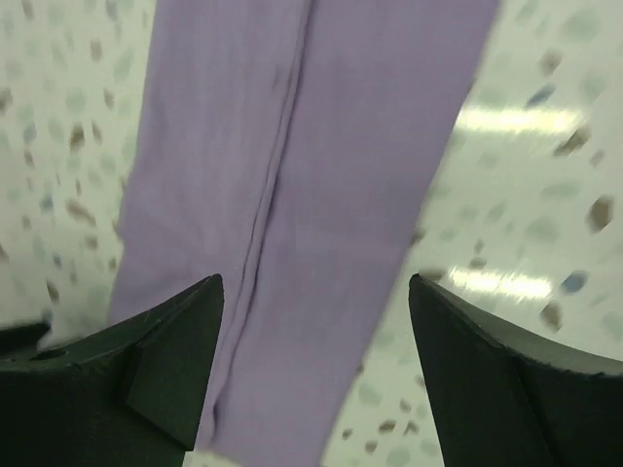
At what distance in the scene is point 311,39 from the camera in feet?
0.819

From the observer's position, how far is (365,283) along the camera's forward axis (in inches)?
10.77

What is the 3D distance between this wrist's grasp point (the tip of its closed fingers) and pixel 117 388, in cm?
8.6

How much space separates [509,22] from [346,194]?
14.1 cm

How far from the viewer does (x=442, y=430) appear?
112mm

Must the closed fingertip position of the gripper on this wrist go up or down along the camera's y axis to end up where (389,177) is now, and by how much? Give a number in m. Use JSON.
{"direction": "up", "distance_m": 0.059}

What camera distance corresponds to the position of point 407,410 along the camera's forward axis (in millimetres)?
285

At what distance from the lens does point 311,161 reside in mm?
265

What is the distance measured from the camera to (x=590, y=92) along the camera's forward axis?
0.221 m

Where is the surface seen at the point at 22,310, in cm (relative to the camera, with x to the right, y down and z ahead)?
(-27.4, 6.6, 35.0)

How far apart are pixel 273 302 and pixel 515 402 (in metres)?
0.234

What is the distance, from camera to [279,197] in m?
0.275

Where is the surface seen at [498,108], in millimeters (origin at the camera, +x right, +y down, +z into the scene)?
(110, -81, 233)

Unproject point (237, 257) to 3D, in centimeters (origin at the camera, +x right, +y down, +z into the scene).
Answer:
(-6.3, 1.4, 29.1)

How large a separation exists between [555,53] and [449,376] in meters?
0.213

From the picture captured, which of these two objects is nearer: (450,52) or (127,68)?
(450,52)

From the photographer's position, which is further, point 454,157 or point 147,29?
point 147,29

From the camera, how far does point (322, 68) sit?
0.252 metres

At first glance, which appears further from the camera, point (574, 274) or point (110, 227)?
point (110, 227)

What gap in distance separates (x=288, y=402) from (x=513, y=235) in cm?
20.9

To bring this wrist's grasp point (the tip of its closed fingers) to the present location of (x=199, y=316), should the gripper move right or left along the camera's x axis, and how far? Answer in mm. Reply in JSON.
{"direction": "left", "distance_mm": 36}

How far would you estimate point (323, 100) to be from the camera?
10.06 inches

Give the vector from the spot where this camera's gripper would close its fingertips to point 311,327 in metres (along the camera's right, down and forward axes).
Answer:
(-0.005, 0.048, 0.140)

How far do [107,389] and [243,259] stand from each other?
0.223 metres

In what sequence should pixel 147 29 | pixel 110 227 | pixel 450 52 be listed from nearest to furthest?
pixel 450 52
pixel 147 29
pixel 110 227

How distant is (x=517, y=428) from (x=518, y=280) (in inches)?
8.03

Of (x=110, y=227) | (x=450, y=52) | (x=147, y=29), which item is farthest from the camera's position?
(x=110, y=227)
